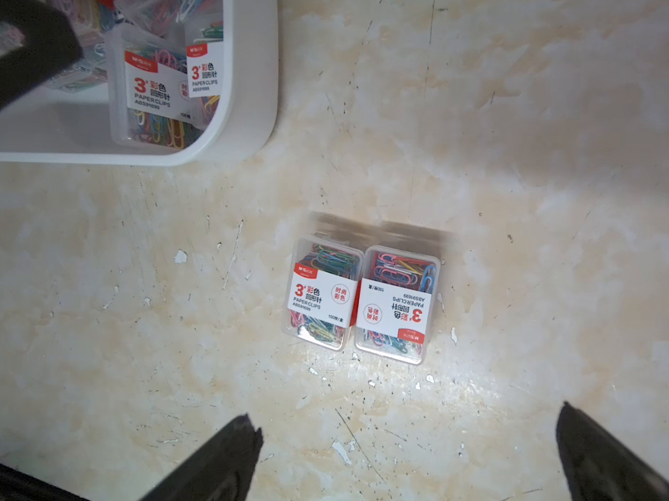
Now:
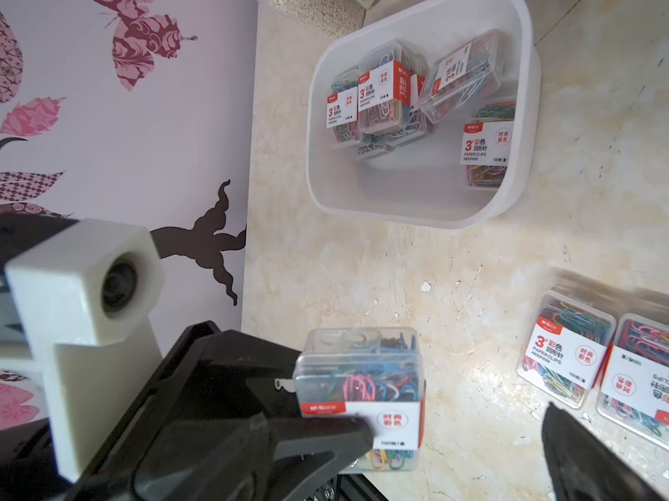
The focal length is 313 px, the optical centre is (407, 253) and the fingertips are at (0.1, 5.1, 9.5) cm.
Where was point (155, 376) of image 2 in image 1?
out of view
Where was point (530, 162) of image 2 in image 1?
[277, 97]
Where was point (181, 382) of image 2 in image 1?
out of view
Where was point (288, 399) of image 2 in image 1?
out of view
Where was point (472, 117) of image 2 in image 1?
[196, 38]
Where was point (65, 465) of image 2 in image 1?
out of view
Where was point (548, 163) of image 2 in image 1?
[297, 100]
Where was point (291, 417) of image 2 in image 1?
out of view
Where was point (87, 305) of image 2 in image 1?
out of view
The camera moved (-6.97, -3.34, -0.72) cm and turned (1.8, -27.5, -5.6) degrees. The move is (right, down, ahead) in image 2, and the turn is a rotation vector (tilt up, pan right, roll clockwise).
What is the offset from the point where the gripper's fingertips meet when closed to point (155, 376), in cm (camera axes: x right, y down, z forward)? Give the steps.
Match in image 1: out of view, so can't triangulate
Depth by eye ~ 14.7 cm
Right of the camera ~ -11.8 cm
Down from the camera ~ 5.4 cm
Offset = (right, down, depth) - fingertips = (-11.8, 5.4, 14.7) - (0.1, 5.1, 9.5) = (-11.9, 0.3, 5.2) cm
Would closing now pinch that exact spot? no
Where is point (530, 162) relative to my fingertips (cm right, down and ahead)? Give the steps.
Match in image 1: (277, 97)
Lens distortion: small
Corrected for the turn = (277, 97) rotated by (-1.8, 27.5, 5.6) degrees = (448, 115)
Shift in x = 448 - 530 = -82 px
Pixels from centre = 448 - 407 = 41 px
Depth = (focal length * move right - pixels from centre * move ahead) / shift = (313 * (-6.97) - 41 * (-0.72)) / (-82) = (-2181.61 - (-29.52)) / (-82) = -2152.09 / (-82) = 26.2 cm
Right of the camera ~ 10.4 cm
Down from the camera ~ -7.1 cm
Offset = (right, down, depth) - fingertips = (10.4, -7.1, 26.2) - (0.1, 5.1, 9.5) = (10.3, -12.2, 16.7) cm
Would closing now pinch that exact spot? no
